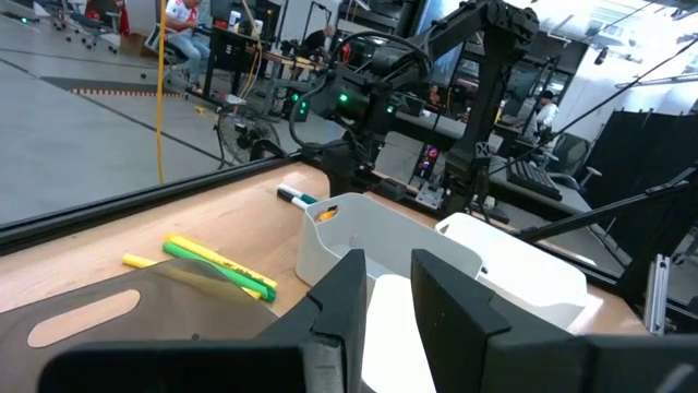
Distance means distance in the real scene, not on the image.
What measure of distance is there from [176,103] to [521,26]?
3.700 m

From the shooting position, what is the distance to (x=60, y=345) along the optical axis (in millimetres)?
248

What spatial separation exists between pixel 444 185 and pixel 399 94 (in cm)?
28.4

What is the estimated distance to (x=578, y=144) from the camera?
157.75 inches

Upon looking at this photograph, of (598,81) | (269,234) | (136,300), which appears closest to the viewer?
(136,300)

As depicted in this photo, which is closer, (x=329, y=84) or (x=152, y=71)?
(x=329, y=84)

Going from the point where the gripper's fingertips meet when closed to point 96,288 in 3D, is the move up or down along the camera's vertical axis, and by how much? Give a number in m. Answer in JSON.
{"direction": "down", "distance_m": 0.057}

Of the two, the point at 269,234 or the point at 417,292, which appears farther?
the point at 269,234

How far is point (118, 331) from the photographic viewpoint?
10.71 inches

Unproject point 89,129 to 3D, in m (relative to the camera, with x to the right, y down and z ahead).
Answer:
(-1.846, -0.497, 2.463)

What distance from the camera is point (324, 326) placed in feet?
0.202

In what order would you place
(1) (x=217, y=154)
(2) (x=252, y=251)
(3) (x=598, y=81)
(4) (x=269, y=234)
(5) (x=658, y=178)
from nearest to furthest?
(2) (x=252, y=251) < (4) (x=269, y=234) < (1) (x=217, y=154) < (5) (x=658, y=178) < (3) (x=598, y=81)

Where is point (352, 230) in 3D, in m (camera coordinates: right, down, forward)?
(0.001, 0.043, 0.493)

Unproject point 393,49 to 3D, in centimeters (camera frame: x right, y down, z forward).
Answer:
(6.0, -21.9, 51.3)

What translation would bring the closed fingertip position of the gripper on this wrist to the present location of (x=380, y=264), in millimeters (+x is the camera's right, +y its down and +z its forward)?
(28, 69, 373)

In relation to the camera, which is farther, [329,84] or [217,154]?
[217,154]

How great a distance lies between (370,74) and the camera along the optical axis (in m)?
0.510

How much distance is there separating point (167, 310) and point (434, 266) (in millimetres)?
284

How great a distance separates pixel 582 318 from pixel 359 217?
38.8 cm

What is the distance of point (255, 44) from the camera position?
343.9 cm

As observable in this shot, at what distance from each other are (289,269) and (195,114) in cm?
350.6

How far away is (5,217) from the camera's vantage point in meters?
1.451

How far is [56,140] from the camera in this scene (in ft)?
7.106

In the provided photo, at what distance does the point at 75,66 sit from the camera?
3.473 meters

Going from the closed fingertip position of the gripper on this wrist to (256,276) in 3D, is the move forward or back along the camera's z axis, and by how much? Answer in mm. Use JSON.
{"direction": "forward", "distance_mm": 259}

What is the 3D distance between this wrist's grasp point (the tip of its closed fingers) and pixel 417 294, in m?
0.017

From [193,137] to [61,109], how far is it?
0.925 metres
